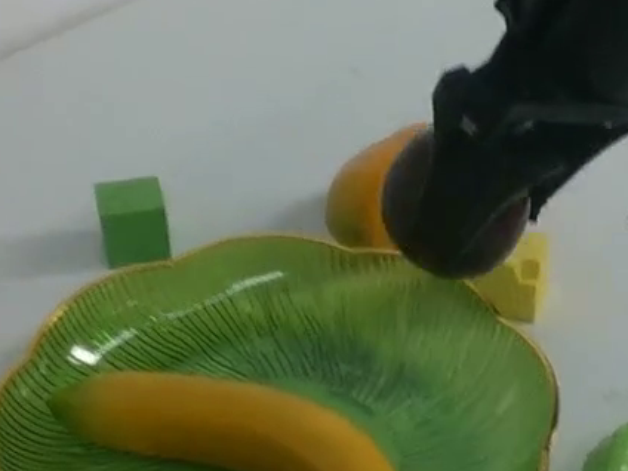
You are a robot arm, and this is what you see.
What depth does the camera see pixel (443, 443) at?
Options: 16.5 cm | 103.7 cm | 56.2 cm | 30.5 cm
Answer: 56.2 cm
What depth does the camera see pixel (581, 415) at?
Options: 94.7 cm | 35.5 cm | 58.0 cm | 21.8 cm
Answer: 58.0 cm
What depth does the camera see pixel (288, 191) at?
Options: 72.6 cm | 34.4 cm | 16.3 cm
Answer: 72.6 cm
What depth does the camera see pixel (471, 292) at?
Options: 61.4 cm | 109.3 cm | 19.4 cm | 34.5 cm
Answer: 61.4 cm
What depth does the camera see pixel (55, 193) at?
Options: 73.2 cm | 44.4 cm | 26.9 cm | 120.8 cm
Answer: 73.2 cm
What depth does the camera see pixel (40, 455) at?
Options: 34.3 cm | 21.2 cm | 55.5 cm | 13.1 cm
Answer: 55.5 cm
